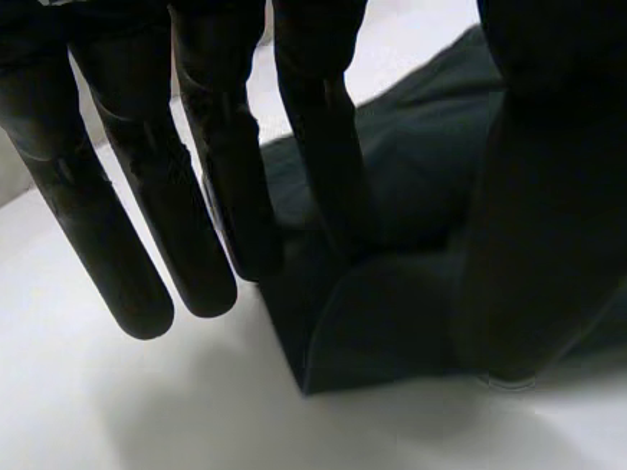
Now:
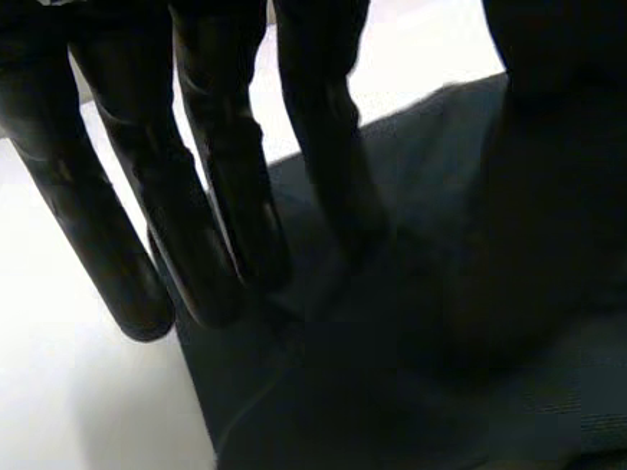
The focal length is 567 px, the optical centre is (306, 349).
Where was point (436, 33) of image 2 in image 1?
[428, 26]
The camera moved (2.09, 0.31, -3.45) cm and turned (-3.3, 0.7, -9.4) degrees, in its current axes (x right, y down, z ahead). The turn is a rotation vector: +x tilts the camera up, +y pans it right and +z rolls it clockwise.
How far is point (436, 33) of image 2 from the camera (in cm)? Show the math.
In image 1: (428, 26)
Lens distortion: small
Corrected for the turn = (428, 26) rotated by (3.3, -0.7, 9.4) degrees = (480, 7)
Shift in x = 480 - 436 = 44 px
Pixels from centre = 480 - 306 = 174 px
Depth = (focal length * move right - pixels from centre * move ahead) / shift = (567 * 2.09 - 174 * (-3.45)) / 44 = (1185.03 - (-600.3)) / 44 = 1785.33 / 44 = 40.6 cm
